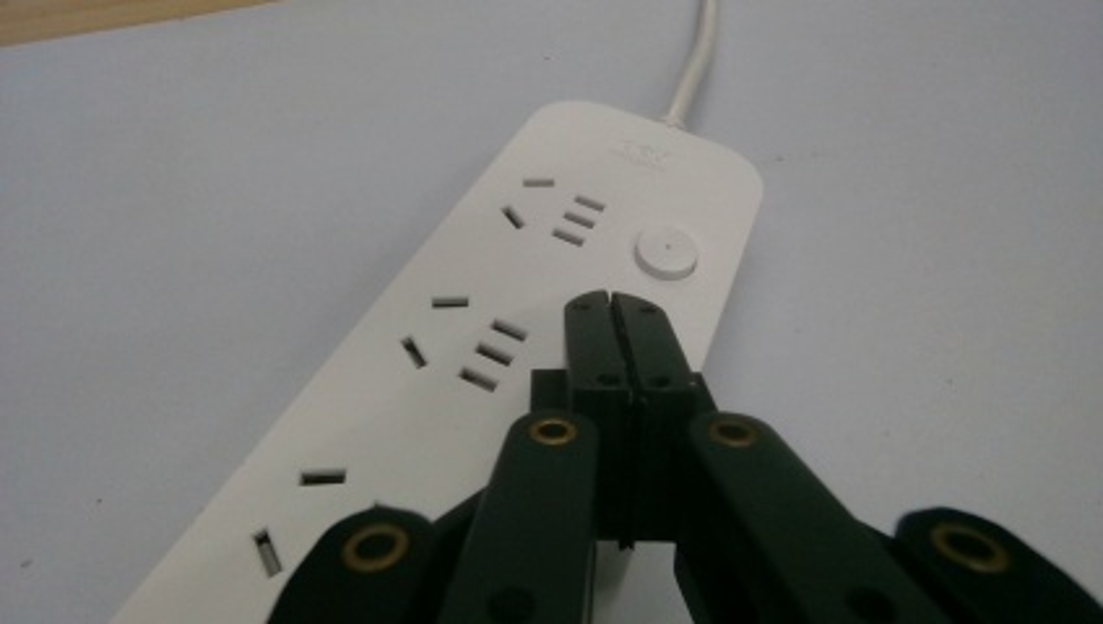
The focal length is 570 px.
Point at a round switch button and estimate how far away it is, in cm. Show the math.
Location: (664, 250)
Endpoints: (636, 253), (695, 253)
Size in pixels = 695 - 636 = 59 px
Physical size ~ 1.4 cm
Depth = focal length * physical size / size in pixels = 570 * 1.4 / 59 = 13.5 cm
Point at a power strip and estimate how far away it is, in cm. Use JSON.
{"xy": [521, 323], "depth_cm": 11.8}
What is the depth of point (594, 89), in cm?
21.7
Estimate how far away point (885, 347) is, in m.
0.16
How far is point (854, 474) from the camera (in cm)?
13.5
